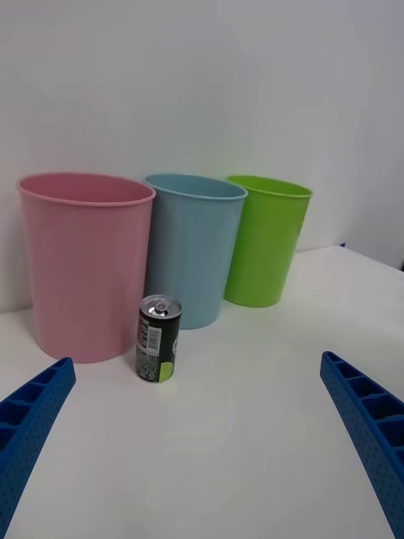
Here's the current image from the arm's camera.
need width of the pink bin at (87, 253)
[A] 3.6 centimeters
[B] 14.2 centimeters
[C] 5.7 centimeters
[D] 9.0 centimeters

B

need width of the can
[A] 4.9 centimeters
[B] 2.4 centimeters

A

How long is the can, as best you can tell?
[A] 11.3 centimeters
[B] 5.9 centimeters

A

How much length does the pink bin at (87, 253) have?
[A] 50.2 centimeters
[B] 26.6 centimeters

B

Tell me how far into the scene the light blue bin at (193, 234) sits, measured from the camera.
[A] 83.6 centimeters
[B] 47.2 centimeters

B

